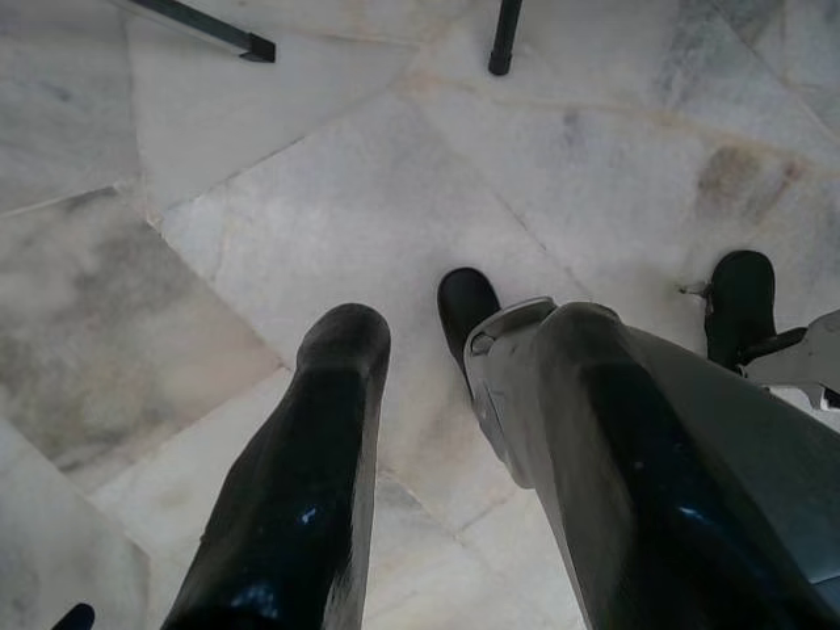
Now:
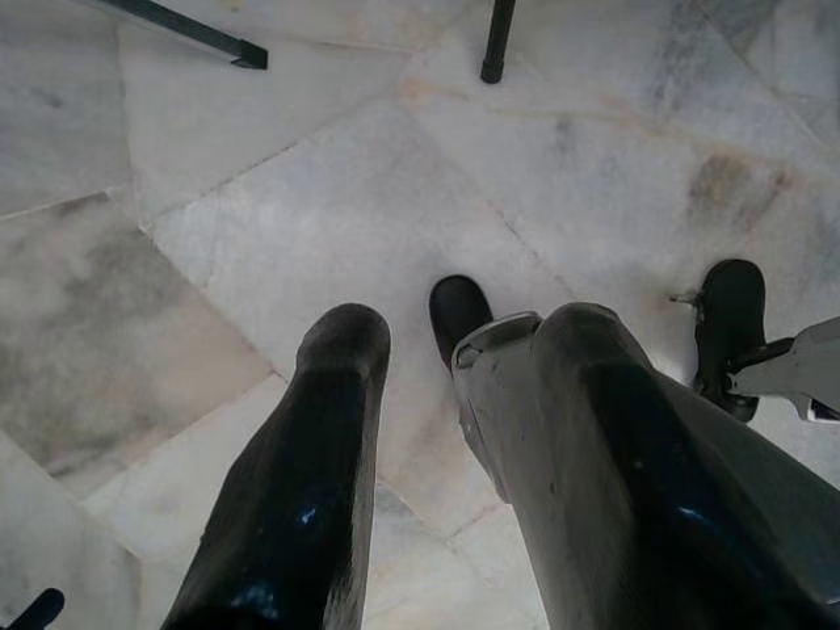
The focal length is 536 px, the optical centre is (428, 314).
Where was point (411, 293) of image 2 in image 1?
[419, 286]
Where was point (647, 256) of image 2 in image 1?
[656, 248]
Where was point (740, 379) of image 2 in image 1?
[751, 370]
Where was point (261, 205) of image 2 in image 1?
[269, 198]
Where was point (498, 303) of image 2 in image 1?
[506, 295]
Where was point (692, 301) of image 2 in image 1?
[701, 292]
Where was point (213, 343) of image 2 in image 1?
[221, 337]
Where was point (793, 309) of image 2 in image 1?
[804, 299]
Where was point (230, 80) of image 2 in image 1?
[238, 74]
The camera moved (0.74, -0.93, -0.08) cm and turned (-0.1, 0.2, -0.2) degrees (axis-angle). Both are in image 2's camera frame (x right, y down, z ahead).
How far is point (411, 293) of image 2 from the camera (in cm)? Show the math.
Match in image 1: (419, 286)
Lens distortion: small
Without the rotation = (419, 286) rotated by (0.1, -0.2, 0.2) degrees = (417, 285)
Disparity in y = 285 - 293 = -8 px, too small to triangulate
Depth by eye ≈ 61.0 cm
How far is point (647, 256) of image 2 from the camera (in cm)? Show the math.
Match in image 1: (656, 248)
Lens distortion: small
Without the rotation = (656, 248) rotated by (0.1, -0.2, 0.2) degrees = (654, 248)
Disparity in y = 248 - 256 = -8 px, too small to triangulate
Depth by eye ≈ 60.8 cm
